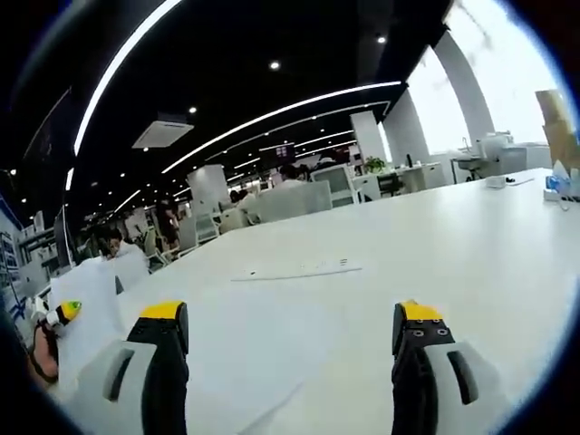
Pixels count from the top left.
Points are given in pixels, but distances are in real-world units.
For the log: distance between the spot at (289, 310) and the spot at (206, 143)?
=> approx. 4936mm
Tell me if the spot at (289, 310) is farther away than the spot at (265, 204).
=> nope
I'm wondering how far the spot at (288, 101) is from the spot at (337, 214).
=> approx. 3824mm
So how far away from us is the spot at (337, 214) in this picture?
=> approx. 820mm
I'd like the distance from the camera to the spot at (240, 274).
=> approx. 439mm
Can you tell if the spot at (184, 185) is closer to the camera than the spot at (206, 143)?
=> nope
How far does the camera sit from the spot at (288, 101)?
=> approx. 3635mm
